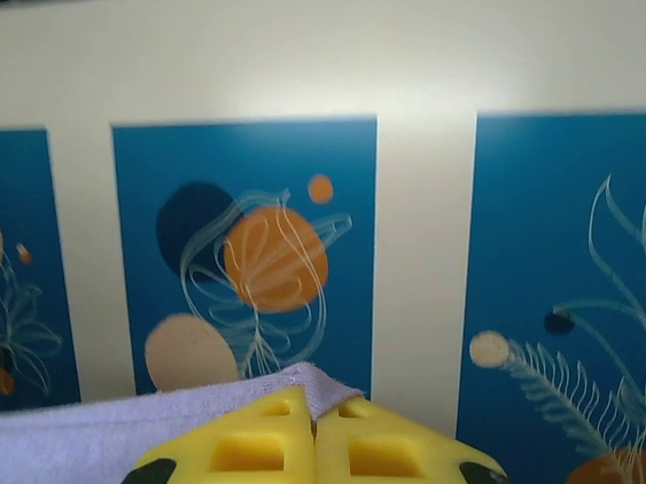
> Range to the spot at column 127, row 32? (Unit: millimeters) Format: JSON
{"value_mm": 659}
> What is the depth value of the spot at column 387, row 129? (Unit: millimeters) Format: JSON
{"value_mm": 591}
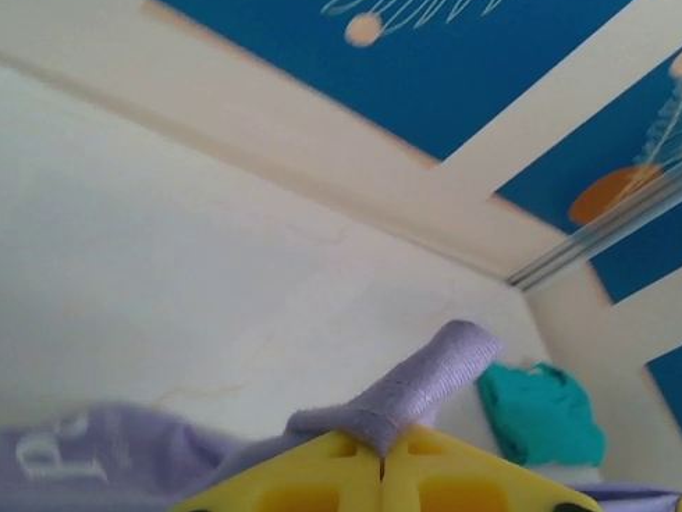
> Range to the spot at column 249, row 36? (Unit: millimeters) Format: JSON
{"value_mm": 529}
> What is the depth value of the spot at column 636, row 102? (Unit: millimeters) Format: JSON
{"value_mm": 713}
